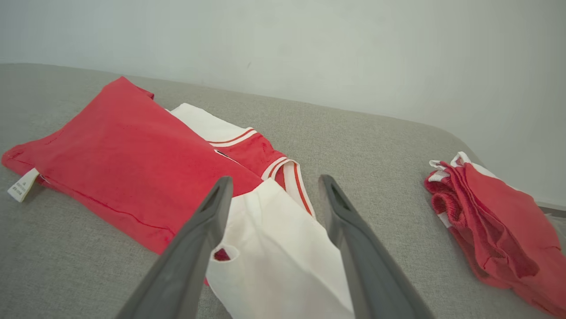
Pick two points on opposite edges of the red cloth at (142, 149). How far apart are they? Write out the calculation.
Real size ≈ 12.6 cm
Endpoints: (103, 219), (165, 110)
Size in pixels = √((165 − 103)² + (219 − 110)²) = 125 px
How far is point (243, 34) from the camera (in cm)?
47.9
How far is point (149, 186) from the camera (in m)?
0.189
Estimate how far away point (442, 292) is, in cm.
19.7
